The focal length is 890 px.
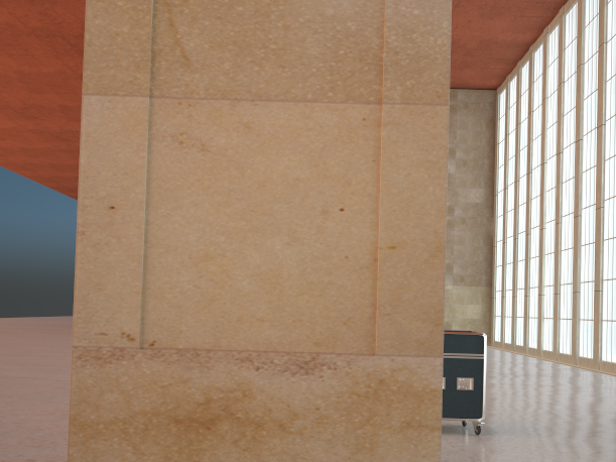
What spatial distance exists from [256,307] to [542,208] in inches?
1662

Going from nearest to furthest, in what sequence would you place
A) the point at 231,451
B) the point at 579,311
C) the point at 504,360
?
the point at 231,451 < the point at 504,360 < the point at 579,311

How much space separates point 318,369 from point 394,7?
3.05 metres

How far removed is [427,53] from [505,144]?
52.2m

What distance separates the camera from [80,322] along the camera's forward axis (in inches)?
286

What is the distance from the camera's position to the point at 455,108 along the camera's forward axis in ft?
204

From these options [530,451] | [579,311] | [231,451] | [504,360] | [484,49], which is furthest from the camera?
[484,49]

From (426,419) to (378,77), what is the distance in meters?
2.83

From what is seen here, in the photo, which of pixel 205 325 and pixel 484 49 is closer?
pixel 205 325

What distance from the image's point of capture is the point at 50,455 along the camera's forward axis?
1046 cm

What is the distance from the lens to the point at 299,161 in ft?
24.2

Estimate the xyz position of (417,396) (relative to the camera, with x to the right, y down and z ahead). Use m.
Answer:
(0.89, 1.35, 7.18)

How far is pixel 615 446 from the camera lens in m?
12.4

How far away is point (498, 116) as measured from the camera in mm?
61085

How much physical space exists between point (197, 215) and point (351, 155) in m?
1.36

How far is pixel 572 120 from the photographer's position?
43.0 meters

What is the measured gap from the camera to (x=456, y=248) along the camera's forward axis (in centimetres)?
6121

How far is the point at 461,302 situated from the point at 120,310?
55100mm

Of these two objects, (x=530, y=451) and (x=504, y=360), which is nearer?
(x=530, y=451)

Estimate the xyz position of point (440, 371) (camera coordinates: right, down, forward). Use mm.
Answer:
(1074, 1143, 7190)

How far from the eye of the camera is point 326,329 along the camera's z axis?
7.26 m

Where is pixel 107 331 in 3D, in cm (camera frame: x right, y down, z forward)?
(-163, 82, 726)

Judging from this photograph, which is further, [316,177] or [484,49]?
[484,49]
